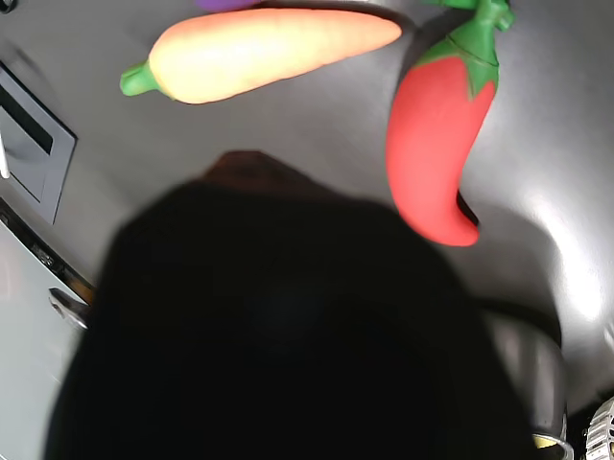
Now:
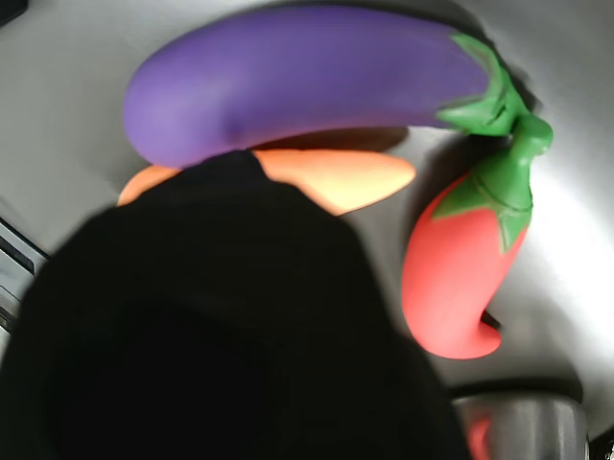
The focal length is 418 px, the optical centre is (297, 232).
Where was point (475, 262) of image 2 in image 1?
[447, 104]
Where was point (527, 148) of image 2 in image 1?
[487, 11]
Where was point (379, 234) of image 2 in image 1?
[370, 101]
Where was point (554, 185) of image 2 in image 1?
[523, 74]
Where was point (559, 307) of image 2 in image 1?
[537, 212]
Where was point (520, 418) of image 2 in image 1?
[496, 335]
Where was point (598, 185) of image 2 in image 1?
[564, 82]
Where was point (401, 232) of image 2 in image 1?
[390, 101]
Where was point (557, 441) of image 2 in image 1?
[534, 368]
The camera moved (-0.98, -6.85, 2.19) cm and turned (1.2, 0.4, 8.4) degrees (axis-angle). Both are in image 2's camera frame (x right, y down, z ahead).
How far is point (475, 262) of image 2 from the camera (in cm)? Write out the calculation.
Same point in image 1: (447, 104)
Lens distortion: too large to triangulate
Depth by eye: about 13.5 cm
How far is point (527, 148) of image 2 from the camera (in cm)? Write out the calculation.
Same point in image 1: (487, 11)
Lens distortion: too large to triangulate
Depth by eye: about 10.8 cm
